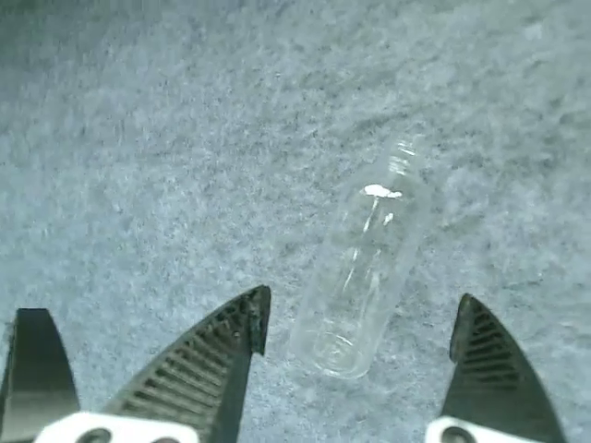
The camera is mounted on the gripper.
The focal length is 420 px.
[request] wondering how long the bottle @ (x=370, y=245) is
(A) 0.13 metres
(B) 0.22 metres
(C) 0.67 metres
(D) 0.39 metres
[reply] (A) 0.13 metres
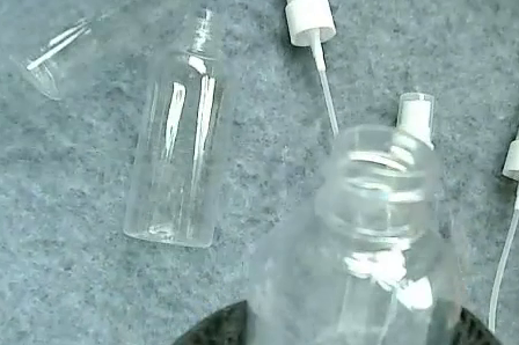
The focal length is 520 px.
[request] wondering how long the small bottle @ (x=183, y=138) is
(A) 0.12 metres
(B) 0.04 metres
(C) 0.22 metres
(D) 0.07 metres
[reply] (A) 0.12 metres
